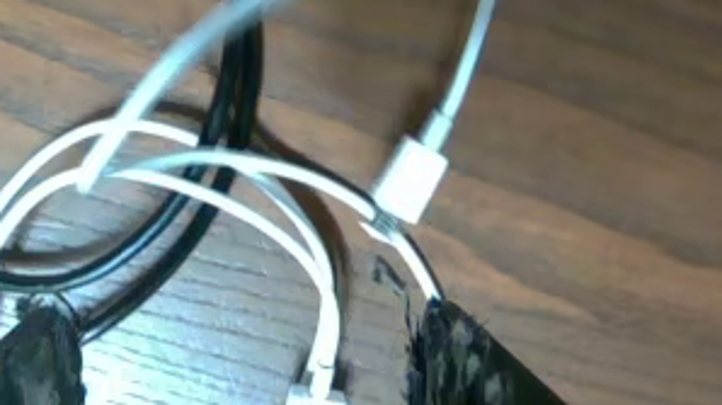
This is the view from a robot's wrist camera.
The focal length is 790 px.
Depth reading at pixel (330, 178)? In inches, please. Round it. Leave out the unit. 8
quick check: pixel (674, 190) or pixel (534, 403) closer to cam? pixel (534, 403)
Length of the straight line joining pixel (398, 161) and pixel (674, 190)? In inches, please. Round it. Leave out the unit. 3
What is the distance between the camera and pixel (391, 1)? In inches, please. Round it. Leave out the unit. 8
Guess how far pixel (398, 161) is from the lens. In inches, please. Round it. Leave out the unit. 8
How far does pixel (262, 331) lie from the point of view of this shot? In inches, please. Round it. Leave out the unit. 8
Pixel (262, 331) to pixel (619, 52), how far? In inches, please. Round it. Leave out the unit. 4
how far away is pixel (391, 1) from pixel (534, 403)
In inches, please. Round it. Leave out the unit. 5
